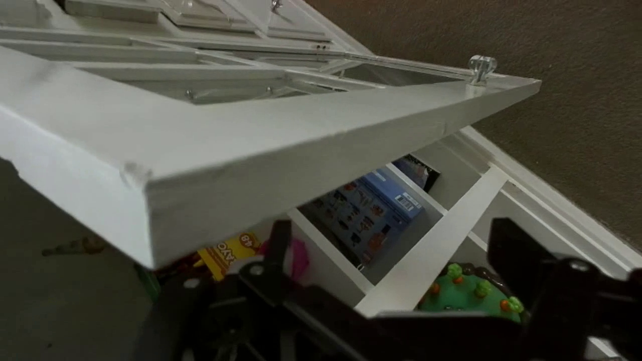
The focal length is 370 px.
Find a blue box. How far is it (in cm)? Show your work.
Pixel: (368, 209)
Edge pixels: (337, 237), (395, 180)
Size in the image = sqrt((395 - 337)^2 + (237 - 180)^2) = 81 px
Actual size: about 15.6 cm
Depth = focal length * actual size / size in the image = 370 * 15.6 / 81 = 71.3 cm
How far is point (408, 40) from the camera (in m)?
0.999
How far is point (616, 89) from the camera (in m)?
0.770
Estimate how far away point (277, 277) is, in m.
0.114
